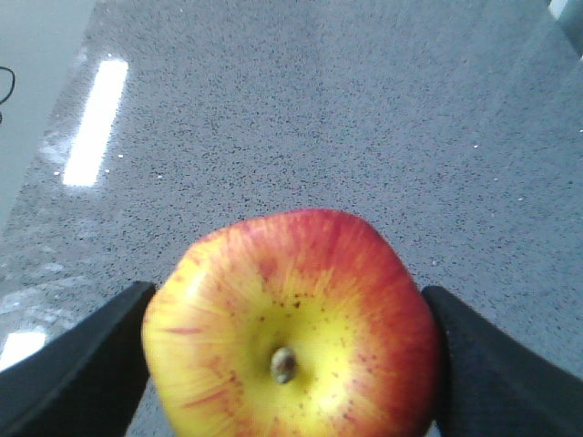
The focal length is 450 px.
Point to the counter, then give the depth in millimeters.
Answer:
(320,109), 524 millimeters

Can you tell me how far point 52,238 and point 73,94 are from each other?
194mm

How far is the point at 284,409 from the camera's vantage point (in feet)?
0.30

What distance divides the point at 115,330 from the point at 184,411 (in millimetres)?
21

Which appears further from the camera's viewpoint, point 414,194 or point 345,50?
point 345,50

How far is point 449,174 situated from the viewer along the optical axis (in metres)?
0.48

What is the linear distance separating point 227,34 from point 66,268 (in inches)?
14.54

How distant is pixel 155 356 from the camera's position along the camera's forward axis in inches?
3.62

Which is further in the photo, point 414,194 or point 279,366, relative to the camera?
point 414,194

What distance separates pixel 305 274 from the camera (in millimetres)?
96

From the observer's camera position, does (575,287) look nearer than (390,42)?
Yes

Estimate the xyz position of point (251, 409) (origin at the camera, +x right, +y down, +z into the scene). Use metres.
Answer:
(-0.008, 0.041, 0.089)

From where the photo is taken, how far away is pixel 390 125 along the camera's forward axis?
516mm

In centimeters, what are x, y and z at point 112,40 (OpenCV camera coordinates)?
(-22.6, -20.8, 57.3)

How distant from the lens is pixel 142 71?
542 mm

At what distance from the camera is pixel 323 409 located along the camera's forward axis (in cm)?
9.0

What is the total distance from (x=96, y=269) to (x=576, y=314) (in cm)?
41.3

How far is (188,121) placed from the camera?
1.631 ft

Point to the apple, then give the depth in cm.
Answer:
(292, 336), 9.6 cm
